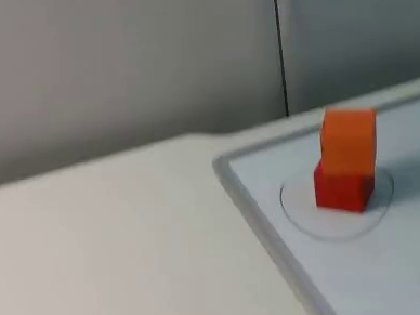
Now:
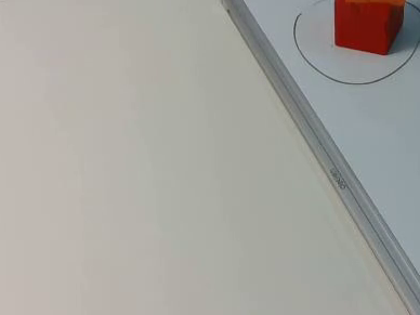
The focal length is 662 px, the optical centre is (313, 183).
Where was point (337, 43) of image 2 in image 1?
[318, 206]
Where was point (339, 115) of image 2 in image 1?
[323, 270]
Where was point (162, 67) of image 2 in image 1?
[165, 236]
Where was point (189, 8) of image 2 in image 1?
[188, 181]
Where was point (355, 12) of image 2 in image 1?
[331, 182]
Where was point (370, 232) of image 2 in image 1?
out of view
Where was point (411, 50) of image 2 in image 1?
[384, 208]
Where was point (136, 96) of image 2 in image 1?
[142, 263]
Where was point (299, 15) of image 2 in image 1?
[284, 183]
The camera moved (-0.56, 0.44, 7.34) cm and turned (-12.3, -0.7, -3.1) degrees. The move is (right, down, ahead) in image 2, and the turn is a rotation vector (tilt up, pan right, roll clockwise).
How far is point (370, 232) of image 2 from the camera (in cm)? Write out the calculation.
Match in image 1: out of view, so can't triangulate
Depth ≈ 47.4 cm
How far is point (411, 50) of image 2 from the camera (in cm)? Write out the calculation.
Match in image 1: (384, 208)
Lens distortion: small
Without the rotation = (384, 208) rotated by (12.3, 0.7, 3.1) degrees = (396, 69)
Shift in y = 69 - 50 = 19 px
Pixels from centre = 69 - 183 = -114 px
Depth = (focal length * move down - pixels from centre * move ahead) / shift = (662 * 0.44 - (-114) * 7.34) / 19 = (291.28 - (-836.76)) / 19 = 1128.04 / 19 = 59.4 cm
